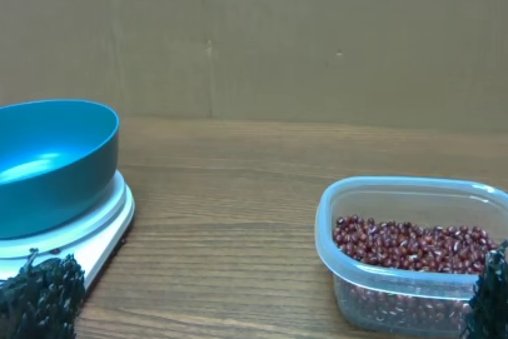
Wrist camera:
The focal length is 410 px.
As seen in this image, should the gripper go down or up to line up with the container at 401,302?
down
Which direction, right or left, would a robot push the container at 401,302 to get it to the blue bowl at 8,170?
left
What vertical direction in the picture is the blue bowl at 8,170 from the container at 401,302, up or down?
up
to bring the blue bowl at 8,170 to the container at 401,302, closer to camera or farther from camera?
closer
